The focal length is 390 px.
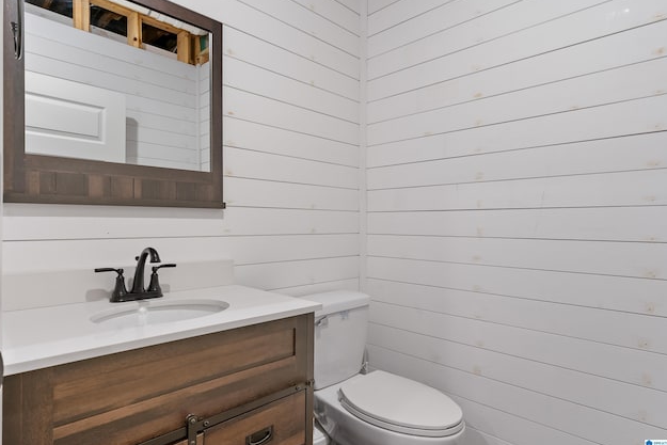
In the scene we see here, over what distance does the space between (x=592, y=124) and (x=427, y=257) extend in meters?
0.87

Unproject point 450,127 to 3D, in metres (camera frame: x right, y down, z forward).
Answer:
(0.55, -0.45, 1.82)

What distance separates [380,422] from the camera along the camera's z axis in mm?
1381

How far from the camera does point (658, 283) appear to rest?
1.31 metres

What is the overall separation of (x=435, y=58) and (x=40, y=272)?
1.82 metres

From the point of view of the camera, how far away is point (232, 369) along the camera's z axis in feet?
3.38

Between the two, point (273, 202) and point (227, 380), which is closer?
point (227, 380)

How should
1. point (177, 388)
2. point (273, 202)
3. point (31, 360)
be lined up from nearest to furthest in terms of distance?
1. point (31, 360)
2. point (177, 388)
3. point (273, 202)

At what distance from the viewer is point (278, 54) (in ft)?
5.84

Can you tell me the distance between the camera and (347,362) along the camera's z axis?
1769 mm

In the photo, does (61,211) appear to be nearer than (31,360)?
No

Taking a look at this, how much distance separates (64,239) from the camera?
47.2 inches

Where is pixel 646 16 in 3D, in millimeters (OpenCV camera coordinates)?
(1067, -703, 1330)

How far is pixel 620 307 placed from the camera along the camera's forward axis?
54.2 inches

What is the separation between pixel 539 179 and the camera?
61.3 inches

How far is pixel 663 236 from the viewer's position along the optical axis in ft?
4.25

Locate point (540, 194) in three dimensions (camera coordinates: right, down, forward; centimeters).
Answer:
(83, -11, 155)

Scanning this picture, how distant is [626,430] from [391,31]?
2022mm

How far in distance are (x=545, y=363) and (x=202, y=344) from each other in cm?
133

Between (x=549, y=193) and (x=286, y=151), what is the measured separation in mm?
1130

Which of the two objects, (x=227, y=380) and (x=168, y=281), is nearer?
(x=227, y=380)

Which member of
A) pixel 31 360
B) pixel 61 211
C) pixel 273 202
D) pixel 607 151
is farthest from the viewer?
pixel 273 202

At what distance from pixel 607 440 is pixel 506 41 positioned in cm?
159
